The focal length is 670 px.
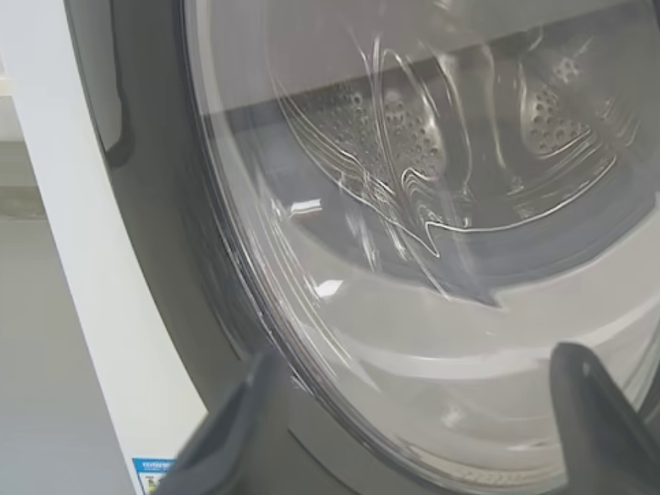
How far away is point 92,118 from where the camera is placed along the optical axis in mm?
438

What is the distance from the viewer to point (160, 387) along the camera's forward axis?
0.56m

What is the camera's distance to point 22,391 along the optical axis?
35.49 inches

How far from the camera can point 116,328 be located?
538 mm

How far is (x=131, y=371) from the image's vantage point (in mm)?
559

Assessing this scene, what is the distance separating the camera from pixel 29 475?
0.78m

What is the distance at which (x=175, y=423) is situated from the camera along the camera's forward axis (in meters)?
0.58
